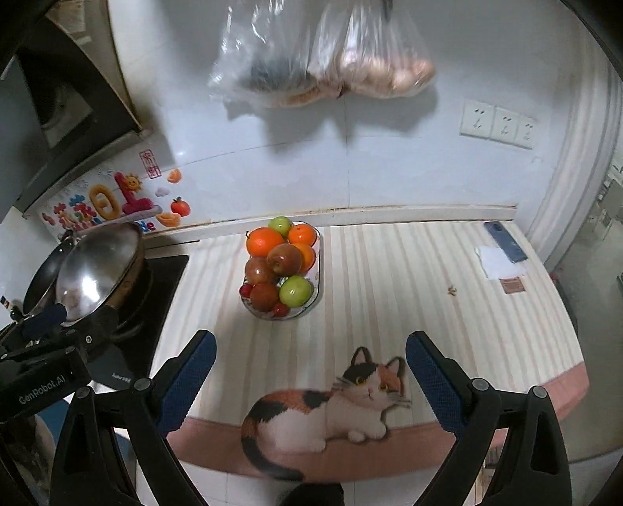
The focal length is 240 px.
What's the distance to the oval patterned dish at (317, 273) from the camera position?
Estimated at 494 mm.
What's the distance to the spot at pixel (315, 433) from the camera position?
Estimated at 299 mm.
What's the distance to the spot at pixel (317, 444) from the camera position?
Estimated at 285 mm.
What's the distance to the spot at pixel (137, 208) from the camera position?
Estimated at 573 mm.
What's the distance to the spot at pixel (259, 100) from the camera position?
Estimated at 371 mm.
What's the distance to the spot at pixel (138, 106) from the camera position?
Estimated at 361 mm.
